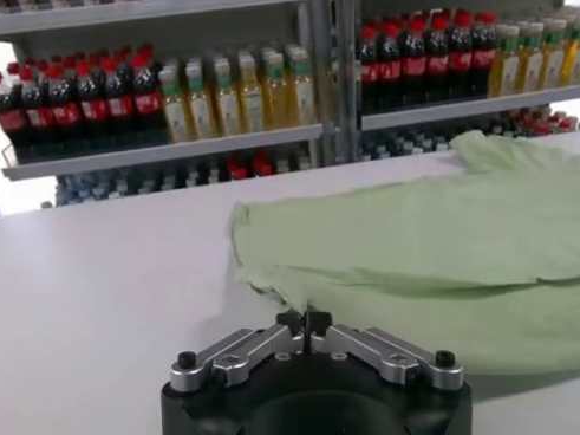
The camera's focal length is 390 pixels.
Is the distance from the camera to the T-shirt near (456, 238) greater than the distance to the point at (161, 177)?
No.
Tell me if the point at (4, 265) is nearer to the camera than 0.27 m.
No.
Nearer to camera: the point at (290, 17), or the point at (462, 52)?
Checking the point at (290, 17) against the point at (462, 52), the one with less depth is the point at (462, 52).
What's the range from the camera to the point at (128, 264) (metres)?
From the lens, the point at (128, 264) is about 0.435 m away.
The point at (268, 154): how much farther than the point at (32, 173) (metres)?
Subtracting the depth of the point at (32, 173) from that of the point at (268, 154) gives 0.269 m.
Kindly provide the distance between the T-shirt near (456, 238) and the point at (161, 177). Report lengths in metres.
Going straight from the T-shirt near (456, 238) to the point at (161, 177) covers 1.082 m.
